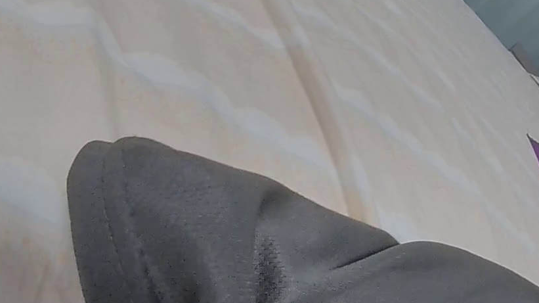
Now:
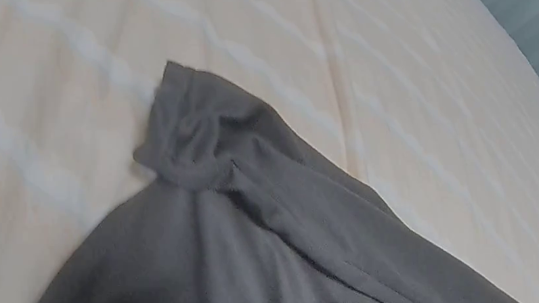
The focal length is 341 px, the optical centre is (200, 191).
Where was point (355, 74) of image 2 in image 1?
[327, 65]
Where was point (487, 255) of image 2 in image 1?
[507, 255]
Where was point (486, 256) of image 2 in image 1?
[506, 257]
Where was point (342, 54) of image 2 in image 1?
[305, 40]
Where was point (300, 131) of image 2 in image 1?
[276, 178]
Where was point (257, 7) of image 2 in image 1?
out of view
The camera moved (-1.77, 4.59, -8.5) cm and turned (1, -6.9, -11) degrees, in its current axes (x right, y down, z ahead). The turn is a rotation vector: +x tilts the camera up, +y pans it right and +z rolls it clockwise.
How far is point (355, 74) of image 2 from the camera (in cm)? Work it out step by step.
Same point in image 1: (327, 65)
Lens distortion: too large to triangulate
Depth ≈ 28.4 cm
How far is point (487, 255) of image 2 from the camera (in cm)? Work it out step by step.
Same point in image 1: (507, 255)
Lens distortion: too large to triangulate
Depth ≈ 28.1 cm
